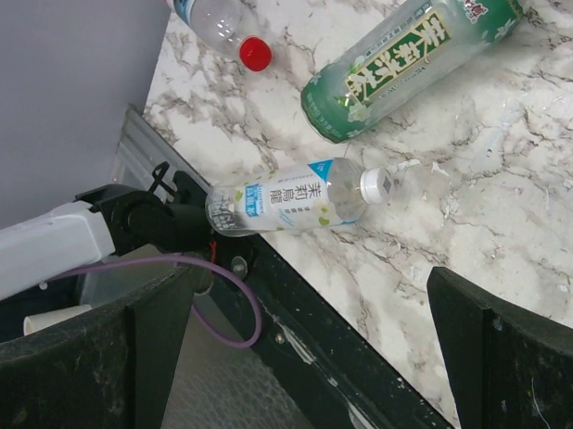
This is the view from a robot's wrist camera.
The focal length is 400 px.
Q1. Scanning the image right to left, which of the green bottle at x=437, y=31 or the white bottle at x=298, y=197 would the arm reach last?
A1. the white bottle

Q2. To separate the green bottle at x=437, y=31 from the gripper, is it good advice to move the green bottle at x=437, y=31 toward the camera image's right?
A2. yes

